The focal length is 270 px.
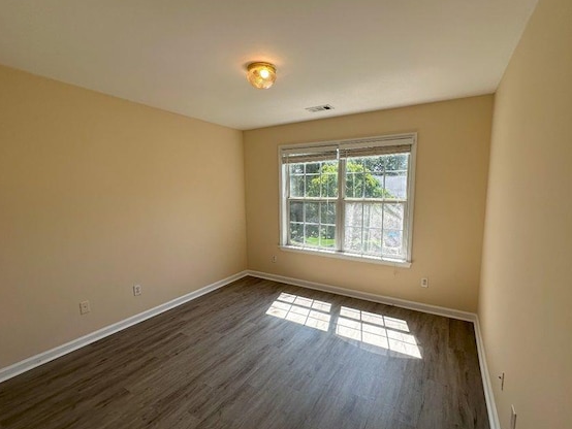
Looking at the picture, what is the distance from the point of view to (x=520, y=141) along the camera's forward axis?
1526mm

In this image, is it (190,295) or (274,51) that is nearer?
(274,51)

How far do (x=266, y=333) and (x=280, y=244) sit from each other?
5.50 ft

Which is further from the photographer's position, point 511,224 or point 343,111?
point 343,111

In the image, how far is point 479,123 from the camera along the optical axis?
2803 mm

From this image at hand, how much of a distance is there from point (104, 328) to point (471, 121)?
439 cm

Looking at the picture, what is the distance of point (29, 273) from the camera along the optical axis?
2.37 m

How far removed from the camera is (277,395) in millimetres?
2014

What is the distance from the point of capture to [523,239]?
135 centimetres

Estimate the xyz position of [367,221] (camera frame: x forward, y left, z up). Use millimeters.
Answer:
(3620, -1086, -94)

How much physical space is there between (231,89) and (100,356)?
276 centimetres

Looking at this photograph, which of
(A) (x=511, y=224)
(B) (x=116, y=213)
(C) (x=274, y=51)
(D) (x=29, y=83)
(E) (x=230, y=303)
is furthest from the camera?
(E) (x=230, y=303)

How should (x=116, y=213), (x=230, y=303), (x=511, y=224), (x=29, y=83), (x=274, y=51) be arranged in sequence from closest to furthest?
1. (x=511, y=224)
2. (x=274, y=51)
3. (x=29, y=83)
4. (x=116, y=213)
5. (x=230, y=303)

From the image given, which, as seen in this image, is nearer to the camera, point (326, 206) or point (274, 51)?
point (274, 51)

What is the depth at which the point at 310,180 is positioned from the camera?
13.3 ft

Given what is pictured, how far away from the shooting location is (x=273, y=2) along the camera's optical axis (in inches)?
57.0

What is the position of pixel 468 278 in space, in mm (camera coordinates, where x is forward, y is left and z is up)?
(3000, -2050, -727)

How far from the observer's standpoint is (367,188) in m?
3.58

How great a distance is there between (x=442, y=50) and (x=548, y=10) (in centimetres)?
75

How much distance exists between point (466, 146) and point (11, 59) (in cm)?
402

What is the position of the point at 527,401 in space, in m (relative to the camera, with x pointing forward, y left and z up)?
(1.14, -1.05, -0.82)

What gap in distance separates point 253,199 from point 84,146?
7.78 ft

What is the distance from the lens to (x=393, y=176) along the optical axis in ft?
11.1
